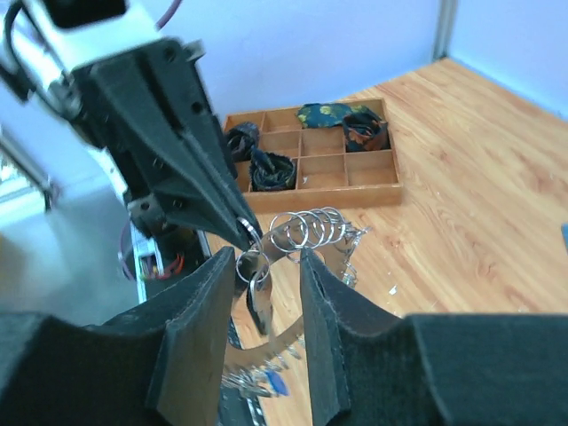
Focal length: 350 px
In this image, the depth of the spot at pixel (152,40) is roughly 19.3cm.
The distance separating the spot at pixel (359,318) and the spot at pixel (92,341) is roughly 5.3cm.
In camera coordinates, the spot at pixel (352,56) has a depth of 83.3cm.
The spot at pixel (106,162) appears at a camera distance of 47.1cm.
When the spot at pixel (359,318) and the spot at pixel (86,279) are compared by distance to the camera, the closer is the spot at pixel (359,318).
